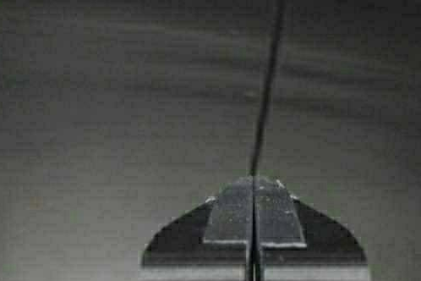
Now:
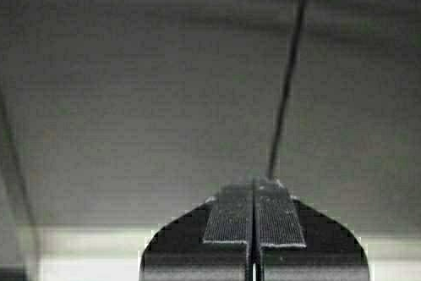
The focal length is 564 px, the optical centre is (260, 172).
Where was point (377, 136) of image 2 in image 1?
[347, 199]
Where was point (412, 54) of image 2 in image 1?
[377, 119]
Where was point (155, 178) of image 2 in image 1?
[126, 245]
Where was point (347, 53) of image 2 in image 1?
[314, 119]
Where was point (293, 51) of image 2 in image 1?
[262, 117]
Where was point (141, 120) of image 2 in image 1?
[112, 188]
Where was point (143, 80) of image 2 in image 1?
[114, 148]
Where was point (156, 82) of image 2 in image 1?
[127, 149]
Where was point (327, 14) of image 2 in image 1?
[294, 82]
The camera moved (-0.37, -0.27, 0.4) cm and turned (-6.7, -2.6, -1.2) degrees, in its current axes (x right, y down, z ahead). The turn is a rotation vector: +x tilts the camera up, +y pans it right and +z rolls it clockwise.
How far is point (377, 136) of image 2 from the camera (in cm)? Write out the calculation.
Same point in image 1: (347, 199)
Lens distortion: small
Corrected for the turn = (347, 199) rotated by (6.7, 2.6, 1.2) degrees = (374, 135)
Shift in x = 374 - 377 = -3 px, too small to triangulate
Estimated depth ~ 87.8 cm
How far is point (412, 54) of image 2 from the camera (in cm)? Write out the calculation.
Same point in image 1: (377, 119)
Lens distortion: small
Corrected for the turn = (377, 119) rotated by (6.7, 2.6, 1.2) degrees = (408, 53)
Shift in x = 408 - 412 = -4 px, too small to triangulate
Estimated depth ~ 76.9 cm
